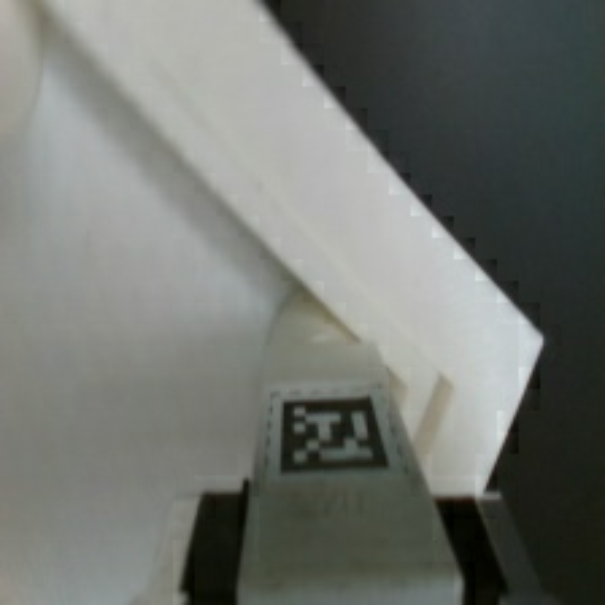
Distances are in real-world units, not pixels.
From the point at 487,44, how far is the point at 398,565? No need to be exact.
111 mm
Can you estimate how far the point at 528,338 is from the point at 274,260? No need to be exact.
80 mm
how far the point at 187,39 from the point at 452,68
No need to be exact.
85 mm
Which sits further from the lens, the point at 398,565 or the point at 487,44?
The point at 487,44
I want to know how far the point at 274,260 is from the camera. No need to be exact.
144 mm
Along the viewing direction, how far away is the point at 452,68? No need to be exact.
140 mm
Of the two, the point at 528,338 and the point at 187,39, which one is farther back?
The point at 528,338
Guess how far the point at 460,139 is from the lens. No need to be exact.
144 mm
